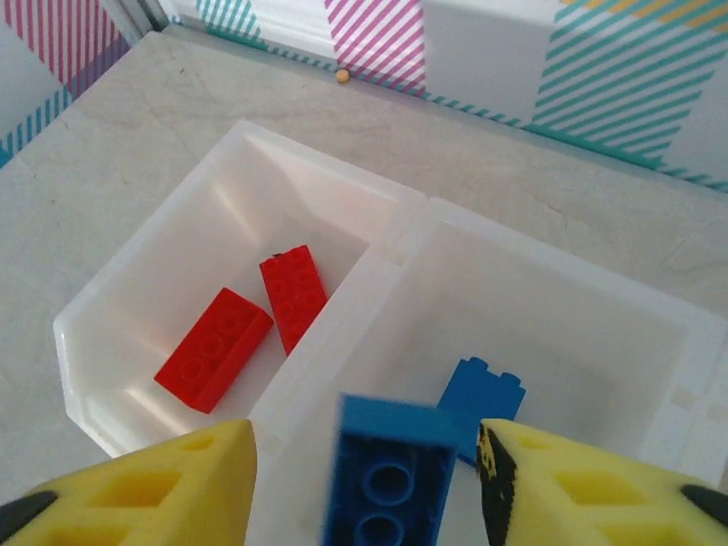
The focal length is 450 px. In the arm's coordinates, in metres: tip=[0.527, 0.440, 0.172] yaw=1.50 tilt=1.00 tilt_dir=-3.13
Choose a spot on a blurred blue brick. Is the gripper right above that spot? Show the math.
Blurred blue brick: at (387, 479)
Going straight down, the gripper lands at: (365, 443)
Gap right in the image ≈ 0.004 m
Gap up in the image ≈ -0.007 m
Image right, in the arm's axes = (cos(yaw), sin(yaw)) = (cos(1.50), sin(1.50)) = (0.071, 0.997)
Image up, in the arm's axes = (-sin(yaw), cos(yaw)) = (-0.997, 0.071)
Move = gap right · image right + gap up · image up = 0.004 · (0.071, 0.997) + (-0.007) · (-0.997, 0.071) = (0.007, 0.003) m
Target = tip + move = (0.527, 0.440) + (0.007, 0.003) = (0.534, 0.443) m
Distance to move = √(0.007² + 0.003²) = 0.008 m
Lined up (within 0.02 m)? 0.008 < 0.02, so yes
